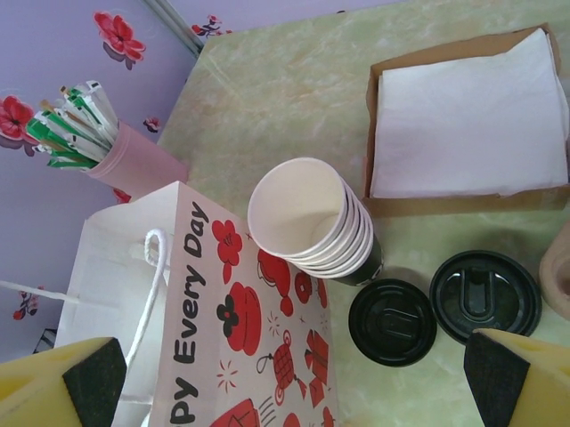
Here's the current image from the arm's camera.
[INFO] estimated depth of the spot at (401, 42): 55 centimetres
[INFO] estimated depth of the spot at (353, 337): 37 centimetres
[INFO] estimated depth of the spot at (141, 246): 32 centimetres
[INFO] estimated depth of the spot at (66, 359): 8 centimetres
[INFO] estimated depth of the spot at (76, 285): 27 centimetres
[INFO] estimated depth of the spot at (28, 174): 64 centimetres
